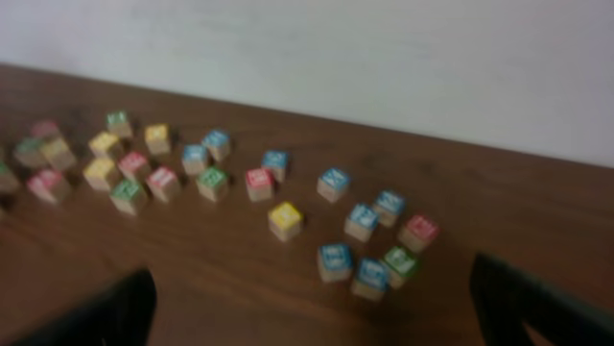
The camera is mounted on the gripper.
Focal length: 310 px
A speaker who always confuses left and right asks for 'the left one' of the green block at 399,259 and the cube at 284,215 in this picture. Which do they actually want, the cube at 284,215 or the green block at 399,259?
the green block
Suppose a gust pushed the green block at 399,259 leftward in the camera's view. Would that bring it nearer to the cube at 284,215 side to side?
yes
